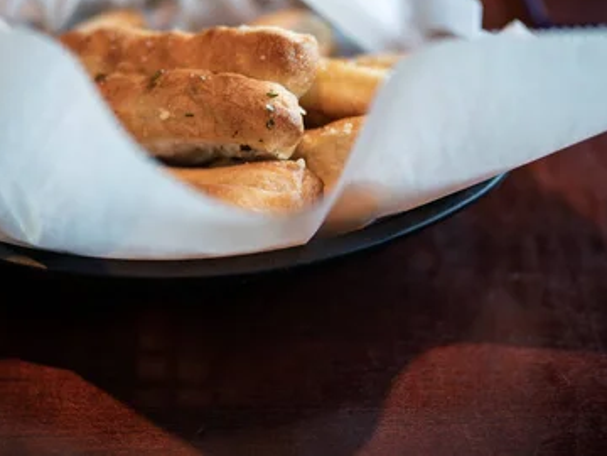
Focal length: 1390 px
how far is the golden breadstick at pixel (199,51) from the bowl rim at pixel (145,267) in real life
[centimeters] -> Approximately 9.7 cm.
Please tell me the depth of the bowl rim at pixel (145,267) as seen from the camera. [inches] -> Approximately 19.1 in.
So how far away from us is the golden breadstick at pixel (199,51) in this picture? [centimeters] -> Approximately 54.0 cm.
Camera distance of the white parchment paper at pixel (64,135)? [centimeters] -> Approximately 46.0 cm.
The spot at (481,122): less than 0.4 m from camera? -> Nope.
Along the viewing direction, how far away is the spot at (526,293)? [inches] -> Approximately 21.4 in.
